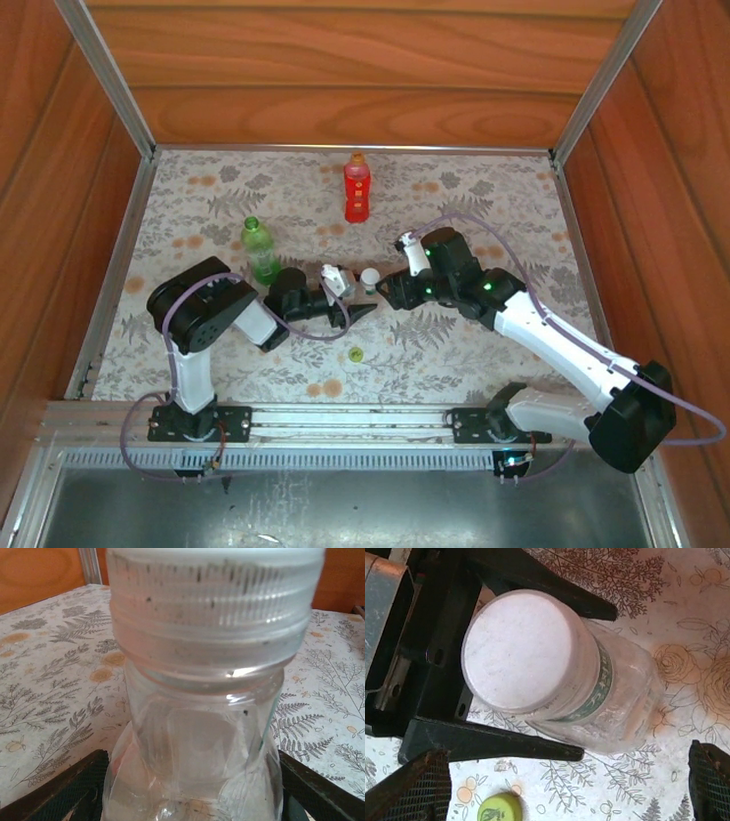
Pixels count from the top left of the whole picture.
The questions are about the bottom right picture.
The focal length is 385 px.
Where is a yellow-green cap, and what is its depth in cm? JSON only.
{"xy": [500, 818], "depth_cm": 25.8}
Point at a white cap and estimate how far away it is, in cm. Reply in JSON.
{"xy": [527, 651], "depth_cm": 11.4}
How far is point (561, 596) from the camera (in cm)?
18.5
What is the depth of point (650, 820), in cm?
23.8
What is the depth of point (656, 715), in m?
0.25
